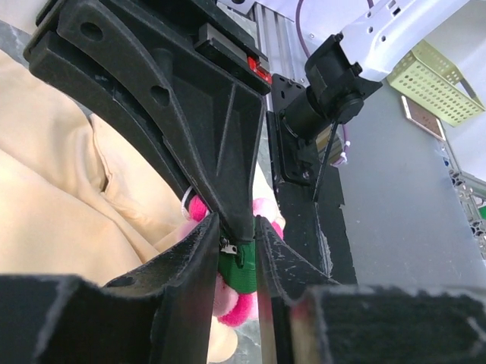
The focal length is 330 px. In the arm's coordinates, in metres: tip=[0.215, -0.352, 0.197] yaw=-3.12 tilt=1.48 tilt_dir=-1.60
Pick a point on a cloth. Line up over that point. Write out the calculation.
Cloth: at (53, 204)
Going straight down, the gripper lands at: (229, 229)
Error right in the picture ≈ -0.089 m
Error up in the picture ≈ 0.063 m
Picture right, in the arm's axes = (cos(yaw), sin(yaw)) = (cos(-3.12), sin(-3.12)) = (-1.000, -0.022)
Picture up, in the arm's axes = (-sin(yaw), cos(yaw)) = (0.022, -1.000)
Move = error right * picture right + error up * picture up = -0.089 * (-1.000, -0.022) + 0.063 * (0.022, -1.000) = (0.090, -0.061) m
Target = tip + move = (0.215, -0.352) + (0.090, -0.061) = (0.305, -0.413) m
Distance to move = sqrt(0.090^2 + (-0.061)^2) = 0.109 m
Lined up before the move (within 0.02 m)? 0.109 >= 0.02, so no
